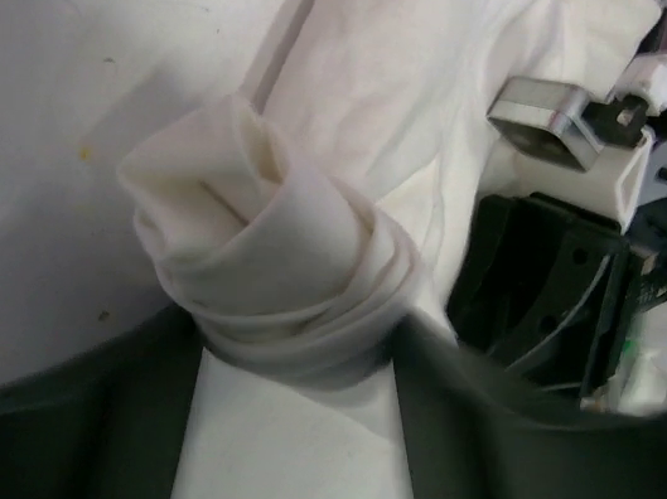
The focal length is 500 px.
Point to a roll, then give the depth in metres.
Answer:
(280, 266), 0.106 metres

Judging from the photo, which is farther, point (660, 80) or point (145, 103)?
point (660, 80)

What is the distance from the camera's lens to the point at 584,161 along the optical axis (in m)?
0.221

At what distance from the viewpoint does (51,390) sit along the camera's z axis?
0.074m

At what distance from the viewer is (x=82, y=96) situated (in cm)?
10.9

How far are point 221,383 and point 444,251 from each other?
0.122m

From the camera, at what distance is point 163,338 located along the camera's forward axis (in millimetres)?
107

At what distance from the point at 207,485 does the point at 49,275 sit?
103 millimetres

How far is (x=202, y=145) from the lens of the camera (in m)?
0.101

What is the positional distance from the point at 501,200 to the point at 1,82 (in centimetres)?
22.2

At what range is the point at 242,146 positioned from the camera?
10.0cm

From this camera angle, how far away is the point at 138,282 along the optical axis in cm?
13.3

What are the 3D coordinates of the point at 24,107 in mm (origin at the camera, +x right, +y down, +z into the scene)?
(-65, -30, 101)

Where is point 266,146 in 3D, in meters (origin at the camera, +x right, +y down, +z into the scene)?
(-0.014, -0.021, 0.103)

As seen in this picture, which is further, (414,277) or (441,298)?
(441,298)

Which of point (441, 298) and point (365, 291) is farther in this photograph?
point (441, 298)

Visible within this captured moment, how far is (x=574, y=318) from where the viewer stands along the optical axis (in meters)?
0.222

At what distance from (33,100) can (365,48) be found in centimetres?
9.6
